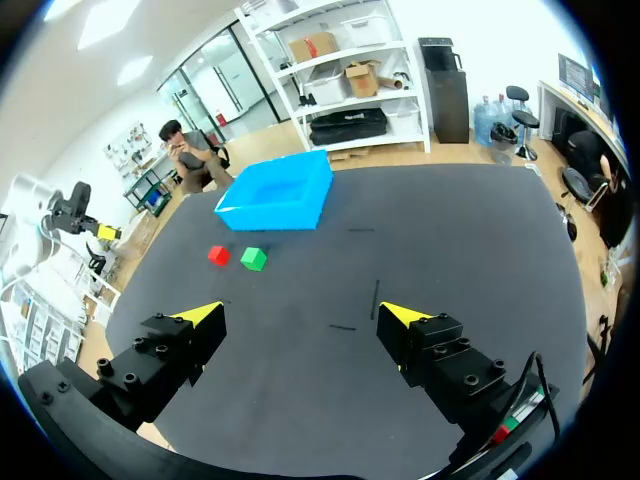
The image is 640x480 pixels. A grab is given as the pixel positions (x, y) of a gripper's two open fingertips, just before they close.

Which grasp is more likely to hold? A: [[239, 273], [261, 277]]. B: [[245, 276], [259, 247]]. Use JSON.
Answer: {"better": "B", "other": "misses"}

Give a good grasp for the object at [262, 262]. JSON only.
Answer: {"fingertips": [[239, 272], [274, 249]]}

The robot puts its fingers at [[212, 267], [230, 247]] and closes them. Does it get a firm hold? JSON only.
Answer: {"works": true}

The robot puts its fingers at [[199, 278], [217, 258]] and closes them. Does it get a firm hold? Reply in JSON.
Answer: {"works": false, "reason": "finger_hits_object"}

